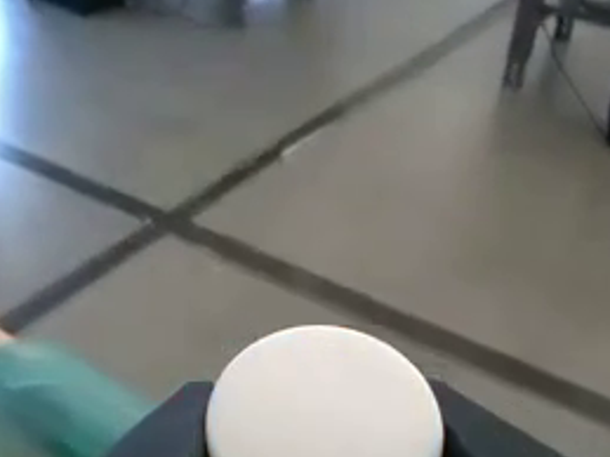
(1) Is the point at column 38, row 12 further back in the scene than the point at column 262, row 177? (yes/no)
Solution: yes
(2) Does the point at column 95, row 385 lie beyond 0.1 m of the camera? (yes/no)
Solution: yes
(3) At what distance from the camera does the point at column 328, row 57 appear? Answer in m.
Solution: 2.96 m
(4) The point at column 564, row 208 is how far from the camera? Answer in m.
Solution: 2.18 m
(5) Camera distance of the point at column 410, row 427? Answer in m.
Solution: 0.08 m
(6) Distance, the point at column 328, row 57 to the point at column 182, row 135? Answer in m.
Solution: 0.83 m
